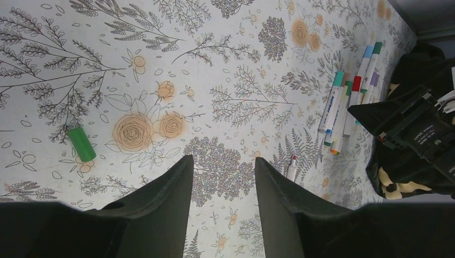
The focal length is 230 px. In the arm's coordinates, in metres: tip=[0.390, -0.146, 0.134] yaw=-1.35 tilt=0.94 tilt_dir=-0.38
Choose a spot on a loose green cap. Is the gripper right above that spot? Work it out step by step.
Loose green cap: pixel (81, 143)
Spot straight below the gripper: (155, 135)
Gap right in the image ≈ -0.068 m
Gap up in the image ≈ 0.001 m
Image right, in the arm's axes = (cos(yaw), sin(yaw)) = (cos(-1.35), sin(-1.35)) = (0.219, -0.976)
Image up, in the arm's axes = (-sin(yaw), cos(yaw)) = (0.976, 0.219)
Move = gap right × image right + gap up × image up = -0.068 × (0.219, -0.976) + 0.001 × (0.976, 0.219) = (-0.014, 0.067) m
Goal = tip + move = (0.390, -0.146) + (-0.014, 0.067) = (0.376, -0.079) m
Distance to move = √((-0.014)² + 0.067²) = 0.068 m
Lined up (within 0.02 m)? 0.068 ≥ 0.02, so no
